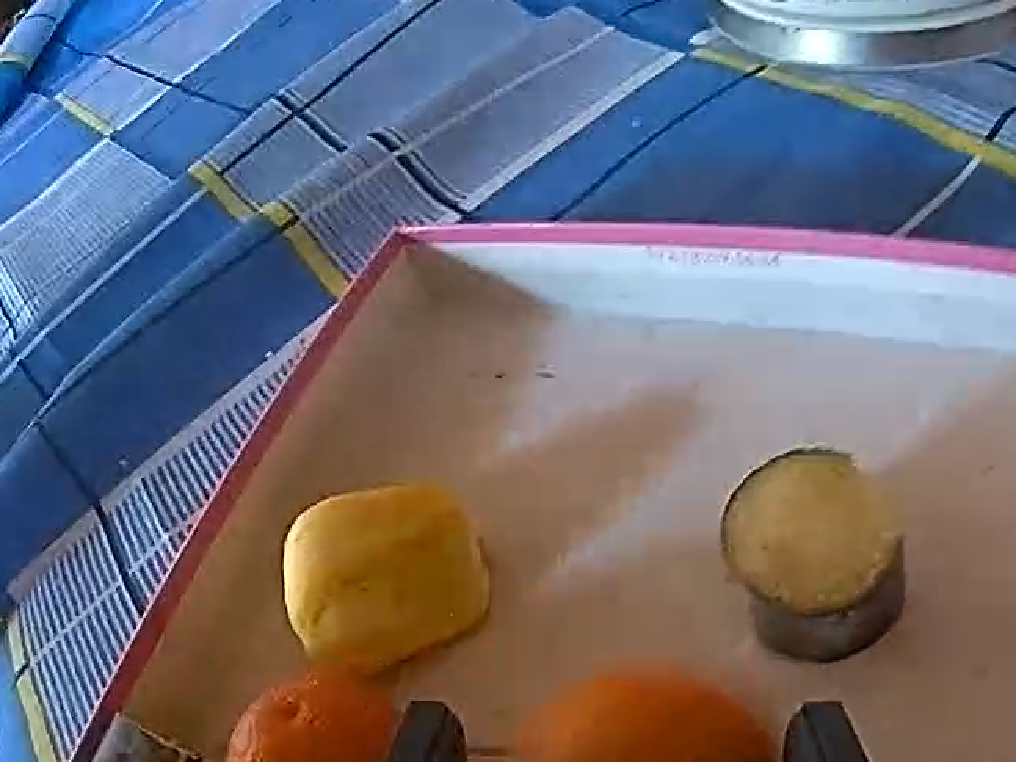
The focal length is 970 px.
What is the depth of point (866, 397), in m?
0.214
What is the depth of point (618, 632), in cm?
20.0
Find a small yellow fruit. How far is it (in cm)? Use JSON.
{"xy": [386, 574], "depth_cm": 19.8}
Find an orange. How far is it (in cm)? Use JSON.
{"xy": [308, 743], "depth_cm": 16.4}
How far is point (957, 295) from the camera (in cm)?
20.1
